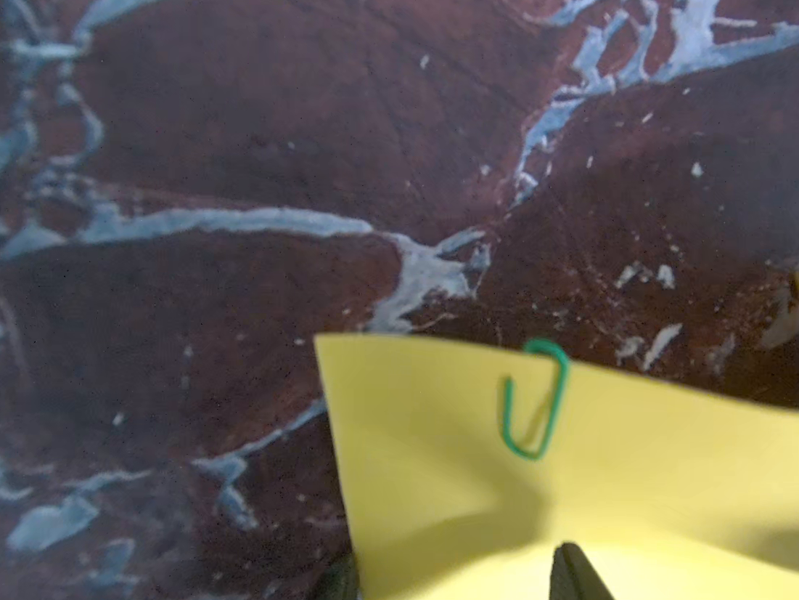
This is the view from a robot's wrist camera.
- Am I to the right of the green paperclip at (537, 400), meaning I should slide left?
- no
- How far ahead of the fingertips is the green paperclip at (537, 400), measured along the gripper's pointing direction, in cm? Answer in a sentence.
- The green paperclip at (537, 400) lies ahead of the gripper tips, along the gripper axis, by 1.6 centimetres.
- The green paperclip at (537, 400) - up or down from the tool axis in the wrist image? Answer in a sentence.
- In the wrist camera frame, the gripper points at the green paperclip at (537, 400) by going up.
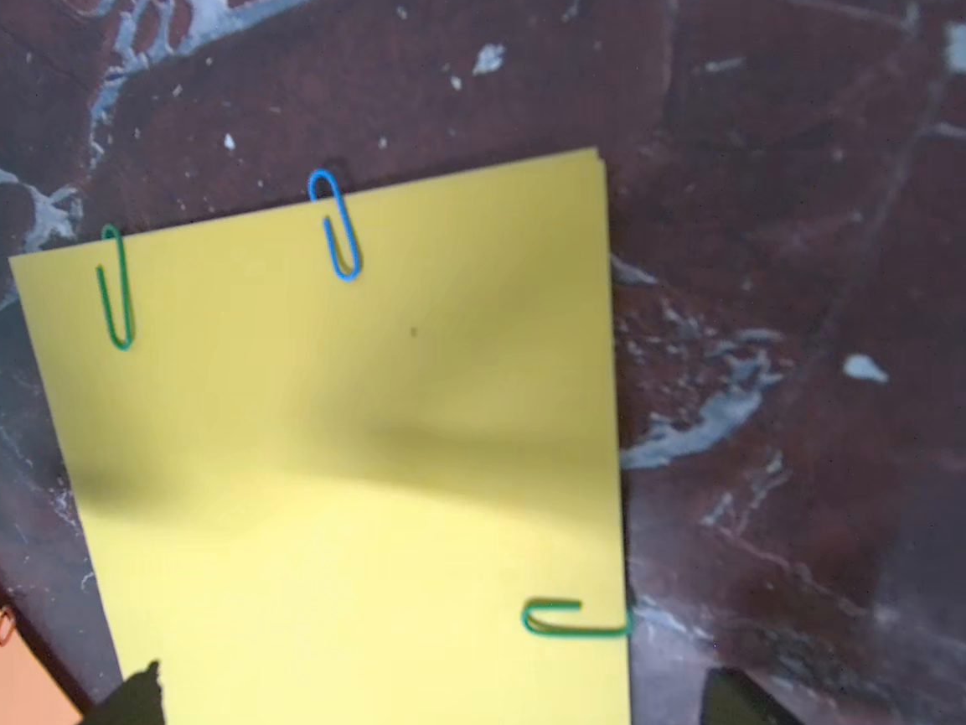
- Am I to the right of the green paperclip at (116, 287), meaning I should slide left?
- yes
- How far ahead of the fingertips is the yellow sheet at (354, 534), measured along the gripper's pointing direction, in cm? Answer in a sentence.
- The yellow sheet at (354, 534) lies ahead of the gripper tips, along the gripper axis, by 3.8 centimetres.
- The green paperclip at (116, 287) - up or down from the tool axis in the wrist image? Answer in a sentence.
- In the wrist camera frame, the gripper points at the green paperclip at (116, 287) by going up.
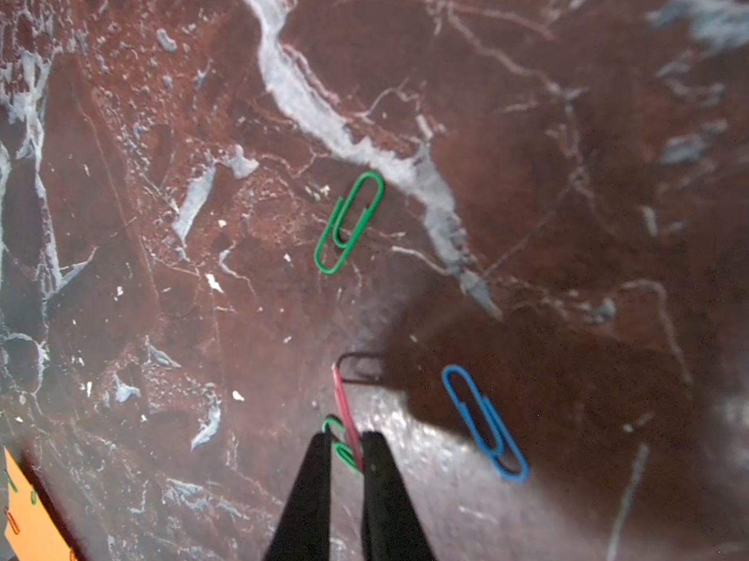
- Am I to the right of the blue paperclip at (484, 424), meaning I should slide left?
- no
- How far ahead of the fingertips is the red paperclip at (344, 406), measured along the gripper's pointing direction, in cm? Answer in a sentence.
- The red paperclip at (344, 406) lies ahead of the gripper tips, along the gripper axis, by 1.8 centimetres.
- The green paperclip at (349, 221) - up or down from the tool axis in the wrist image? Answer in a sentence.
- In the wrist camera frame, the gripper points at the green paperclip at (349, 221) by going up.
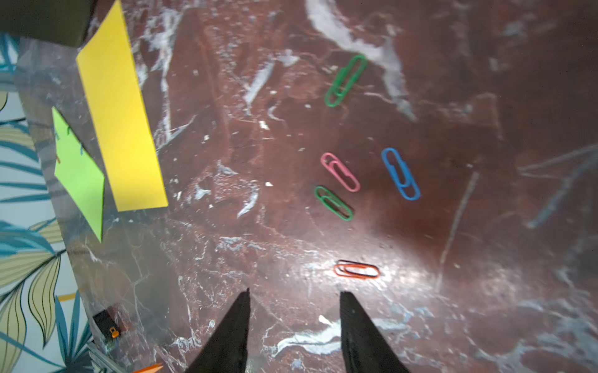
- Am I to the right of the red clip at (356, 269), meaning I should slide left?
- no
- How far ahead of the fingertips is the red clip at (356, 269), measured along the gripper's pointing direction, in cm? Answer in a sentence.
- The red clip at (356, 269) lies ahead of the gripper tips, along the gripper axis, by 3.4 centimetres.
